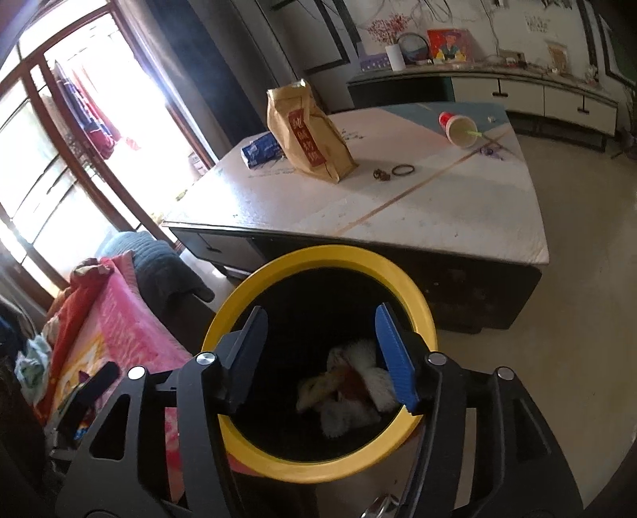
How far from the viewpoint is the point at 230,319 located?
0.30 metres

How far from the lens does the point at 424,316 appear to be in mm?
201

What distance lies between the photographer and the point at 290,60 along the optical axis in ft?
5.00

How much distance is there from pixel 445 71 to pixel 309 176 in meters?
1.24

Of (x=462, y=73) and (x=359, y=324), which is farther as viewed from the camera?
(x=462, y=73)

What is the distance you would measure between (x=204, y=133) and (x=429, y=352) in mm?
1848

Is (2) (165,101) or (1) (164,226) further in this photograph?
(2) (165,101)

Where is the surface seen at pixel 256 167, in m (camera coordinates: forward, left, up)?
(0.846, 0.228, 0.318)

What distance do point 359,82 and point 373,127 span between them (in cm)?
96.7

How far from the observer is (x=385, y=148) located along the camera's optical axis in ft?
1.91

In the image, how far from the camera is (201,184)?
3.410 feet

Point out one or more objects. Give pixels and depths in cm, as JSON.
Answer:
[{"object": "bin", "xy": [302, 258], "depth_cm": 31.6}, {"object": "tipped red cup", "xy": [458, 126], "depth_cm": 44.1}, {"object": "blue packet", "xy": [260, 149], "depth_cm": 84.5}, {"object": "brown paper bag", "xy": [310, 136], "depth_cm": 48.3}, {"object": "table", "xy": [458, 211], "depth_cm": 36.6}]

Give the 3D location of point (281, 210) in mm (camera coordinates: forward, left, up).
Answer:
(575, 89, 104)

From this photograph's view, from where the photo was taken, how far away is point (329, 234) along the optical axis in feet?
1.48

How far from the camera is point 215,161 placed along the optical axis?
173.5cm

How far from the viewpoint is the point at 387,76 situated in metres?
1.22

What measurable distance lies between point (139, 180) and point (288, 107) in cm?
227.6

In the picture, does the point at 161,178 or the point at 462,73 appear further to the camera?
the point at 161,178
